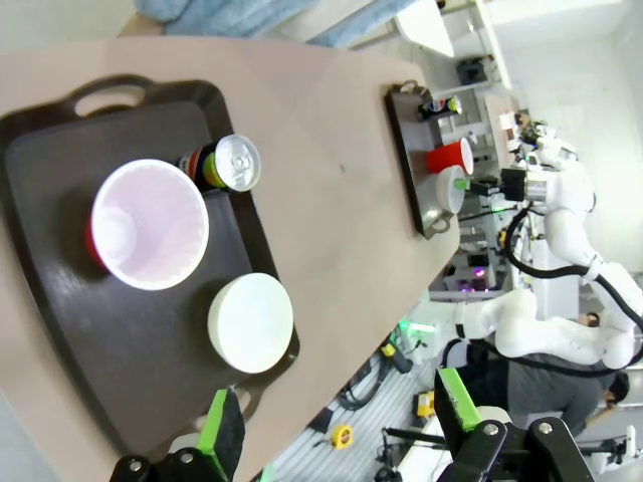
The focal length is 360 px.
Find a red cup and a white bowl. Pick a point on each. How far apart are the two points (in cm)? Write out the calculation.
Red cup: at (454, 155), depth ≈ 87.9 cm
White bowl: at (251, 323), depth ≈ 39.2 cm
Gap across the image ≈ 53.0 cm
Depth gap = 87.9 - 39.2 = 48.7 cm
Straight-line distance = √(gap across the image² + depth gap²) = √(53.0² + 48.7²) = 72.0 cm
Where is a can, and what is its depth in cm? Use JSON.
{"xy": [438, 107], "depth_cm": 91.0}
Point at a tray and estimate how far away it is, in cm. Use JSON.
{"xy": [142, 360], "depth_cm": 33.5}
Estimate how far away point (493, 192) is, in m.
0.794
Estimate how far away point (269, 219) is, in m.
0.497
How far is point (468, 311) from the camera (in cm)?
101.2
